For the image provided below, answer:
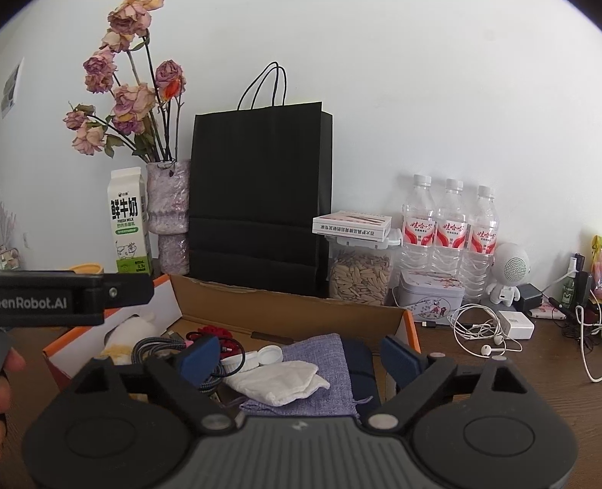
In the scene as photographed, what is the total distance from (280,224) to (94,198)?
0.691m

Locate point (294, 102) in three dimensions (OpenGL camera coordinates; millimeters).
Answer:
(-13, 285, -520)

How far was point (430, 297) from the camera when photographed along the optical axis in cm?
40.2

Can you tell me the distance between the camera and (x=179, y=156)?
61.3cm

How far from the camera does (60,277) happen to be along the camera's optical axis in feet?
0.297

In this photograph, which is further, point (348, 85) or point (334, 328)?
point (348, 85)

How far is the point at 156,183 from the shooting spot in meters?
0.503

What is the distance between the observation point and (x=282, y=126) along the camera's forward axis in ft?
1.423

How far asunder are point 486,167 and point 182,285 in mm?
568

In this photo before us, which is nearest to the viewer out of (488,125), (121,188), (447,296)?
(447,296)

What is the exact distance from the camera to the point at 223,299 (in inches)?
14.35

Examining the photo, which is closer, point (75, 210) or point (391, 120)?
point (391, 120)

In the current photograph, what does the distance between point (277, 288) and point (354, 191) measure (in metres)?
0.233

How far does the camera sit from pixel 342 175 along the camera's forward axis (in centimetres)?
53.2

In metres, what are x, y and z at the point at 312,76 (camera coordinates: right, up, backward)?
(0.022, 0.337, -0.498)

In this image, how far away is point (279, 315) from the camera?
13.69 inches

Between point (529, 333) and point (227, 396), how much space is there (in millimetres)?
456
